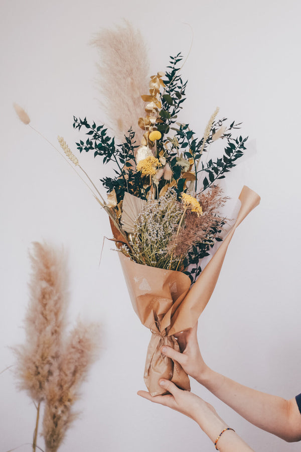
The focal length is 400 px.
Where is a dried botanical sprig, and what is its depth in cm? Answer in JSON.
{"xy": [42, 321], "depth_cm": 92.9}
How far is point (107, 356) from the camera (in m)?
0.947
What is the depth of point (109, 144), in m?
0.783
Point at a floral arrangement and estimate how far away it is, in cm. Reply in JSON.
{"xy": [160, 192], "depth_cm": 76.2}
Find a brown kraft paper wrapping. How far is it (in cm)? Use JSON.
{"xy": [174, 303], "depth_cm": 73.9}
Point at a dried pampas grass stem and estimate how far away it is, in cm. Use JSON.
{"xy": [122, 77], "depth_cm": 83.0}
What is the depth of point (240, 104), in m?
0.911
